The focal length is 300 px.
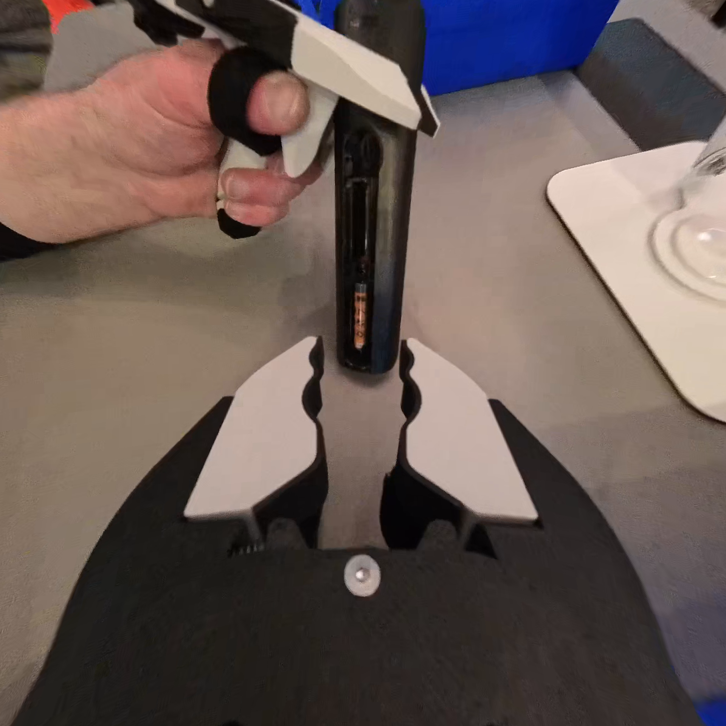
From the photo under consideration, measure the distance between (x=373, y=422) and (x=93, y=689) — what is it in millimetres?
164

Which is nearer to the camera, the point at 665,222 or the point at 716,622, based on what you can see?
the point at 716,622

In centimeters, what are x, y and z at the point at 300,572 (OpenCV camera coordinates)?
(-1.0, 3.4, 4.9)

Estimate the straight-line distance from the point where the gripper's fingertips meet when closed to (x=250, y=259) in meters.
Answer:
0.161

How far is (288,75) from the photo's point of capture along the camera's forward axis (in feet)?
0.432

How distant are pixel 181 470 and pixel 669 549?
0.238 metres

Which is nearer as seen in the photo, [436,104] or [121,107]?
[121,107]

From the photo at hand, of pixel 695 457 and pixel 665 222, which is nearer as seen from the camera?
pixel 695 457

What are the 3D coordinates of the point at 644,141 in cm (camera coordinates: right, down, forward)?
(25.8, -20.3, 27.9)

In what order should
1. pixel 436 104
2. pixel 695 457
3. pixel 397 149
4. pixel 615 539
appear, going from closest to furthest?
pixel 615 539
pixel 397 149
pixel 695 457
pixel 436 104

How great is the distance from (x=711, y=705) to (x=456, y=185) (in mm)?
347

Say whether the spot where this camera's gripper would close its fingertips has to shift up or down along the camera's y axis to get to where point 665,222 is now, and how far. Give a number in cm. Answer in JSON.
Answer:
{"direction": "up", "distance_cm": 9.9}

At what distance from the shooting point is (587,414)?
0.630 feet

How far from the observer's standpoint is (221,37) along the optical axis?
0.450ft

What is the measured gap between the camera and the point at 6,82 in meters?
1.740

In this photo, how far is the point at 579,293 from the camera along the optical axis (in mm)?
224

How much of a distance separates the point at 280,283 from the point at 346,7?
154mm

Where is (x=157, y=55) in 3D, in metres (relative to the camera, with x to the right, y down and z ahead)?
(-0.092, -0.138, 0.137)

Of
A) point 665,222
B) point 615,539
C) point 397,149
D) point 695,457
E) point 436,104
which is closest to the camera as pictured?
point 615,539

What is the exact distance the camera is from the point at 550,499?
0.215 feet

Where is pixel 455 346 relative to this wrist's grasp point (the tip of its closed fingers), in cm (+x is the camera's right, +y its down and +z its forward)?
(6.5, -0.3, 7.0)

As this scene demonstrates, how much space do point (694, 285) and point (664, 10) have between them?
40.4 centimetres

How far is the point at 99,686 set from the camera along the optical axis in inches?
1.51

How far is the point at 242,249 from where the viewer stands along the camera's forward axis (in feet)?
0.837

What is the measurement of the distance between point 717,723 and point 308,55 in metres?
0.319

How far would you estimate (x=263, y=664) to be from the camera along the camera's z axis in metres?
0.040

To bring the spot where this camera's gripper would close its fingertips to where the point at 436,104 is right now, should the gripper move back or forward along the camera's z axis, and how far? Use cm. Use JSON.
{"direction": "forward", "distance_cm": 16.9}
